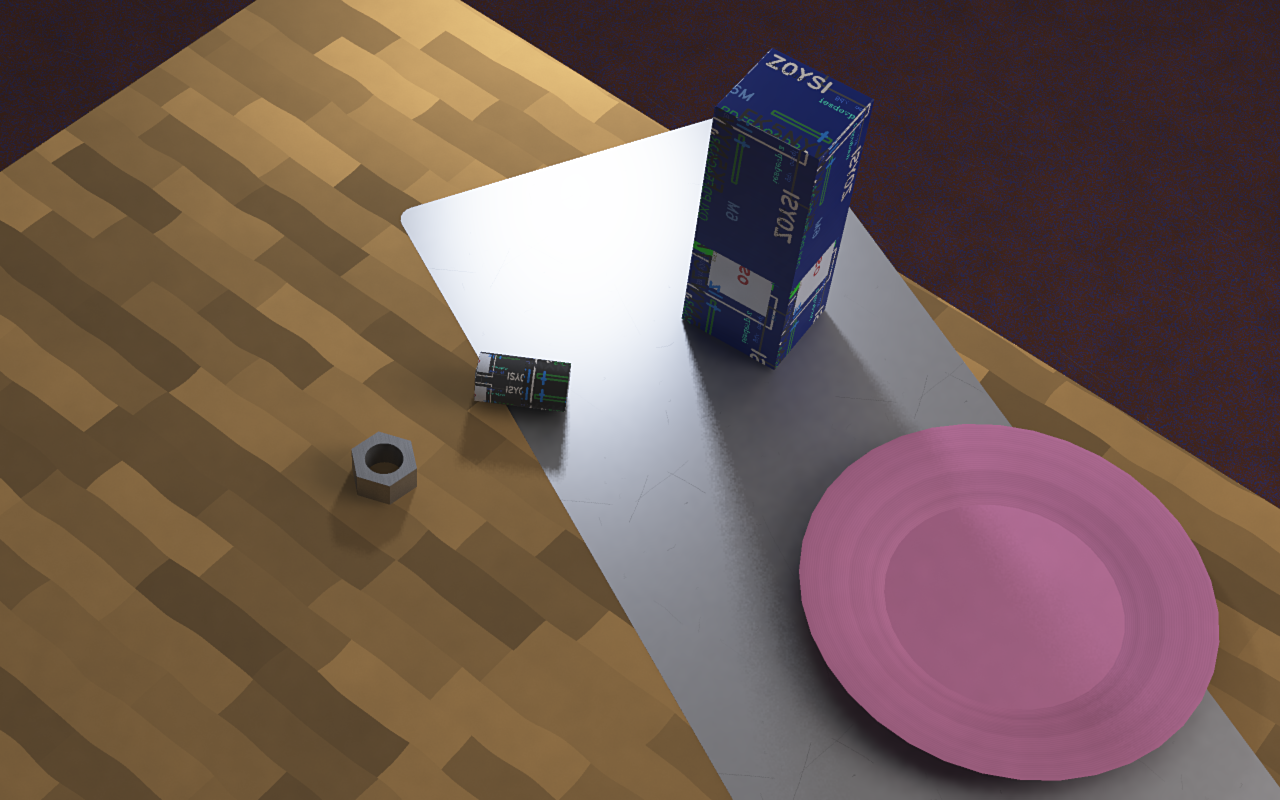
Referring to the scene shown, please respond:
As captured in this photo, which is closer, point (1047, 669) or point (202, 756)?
point (202, 756)

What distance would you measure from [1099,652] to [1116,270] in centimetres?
150.4

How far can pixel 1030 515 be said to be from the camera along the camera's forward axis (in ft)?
4.597

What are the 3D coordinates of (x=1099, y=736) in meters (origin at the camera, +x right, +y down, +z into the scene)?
(0.278, 0.204, 1.291)

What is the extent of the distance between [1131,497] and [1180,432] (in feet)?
4.109

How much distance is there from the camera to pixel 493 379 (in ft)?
4.597

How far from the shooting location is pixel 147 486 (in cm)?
136.0

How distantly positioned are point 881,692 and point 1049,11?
1.981 meters

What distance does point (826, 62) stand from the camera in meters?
2.969

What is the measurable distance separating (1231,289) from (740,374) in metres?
1.486

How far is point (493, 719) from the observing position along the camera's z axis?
127.7 centimetres

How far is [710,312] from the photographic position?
146.3cm

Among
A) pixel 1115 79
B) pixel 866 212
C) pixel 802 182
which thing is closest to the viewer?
pixel 802 182

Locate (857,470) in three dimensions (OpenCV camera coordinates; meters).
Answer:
(0.142, 0.046, 1.395)

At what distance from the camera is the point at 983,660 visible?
52.27 inches

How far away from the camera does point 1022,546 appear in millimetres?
1385

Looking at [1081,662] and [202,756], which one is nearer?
[202,756]
